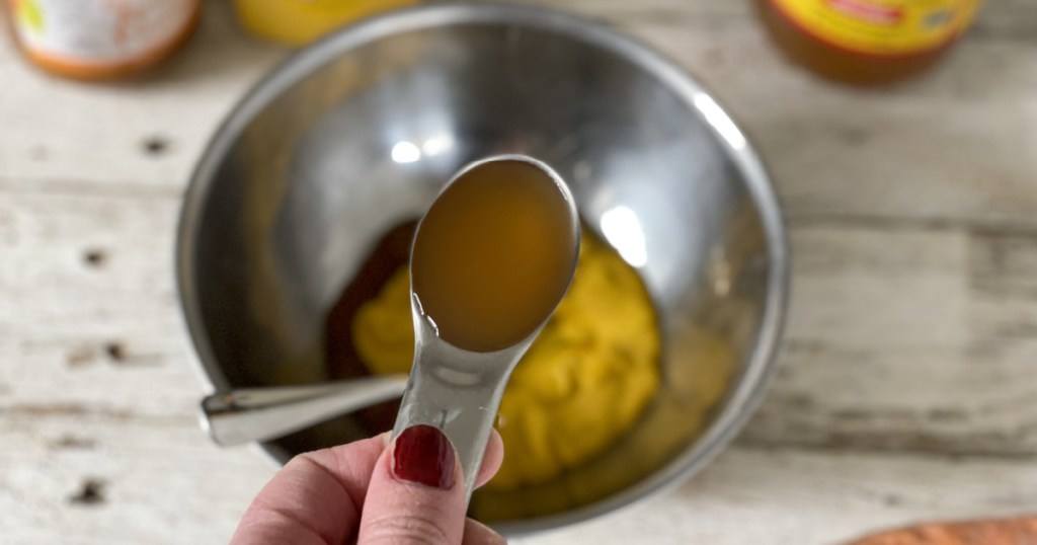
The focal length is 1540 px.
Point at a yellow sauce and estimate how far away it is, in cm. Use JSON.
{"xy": [556, 367], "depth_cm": 48.7}
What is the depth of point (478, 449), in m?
0.371
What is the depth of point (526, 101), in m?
0.540
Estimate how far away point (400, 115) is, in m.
0.539
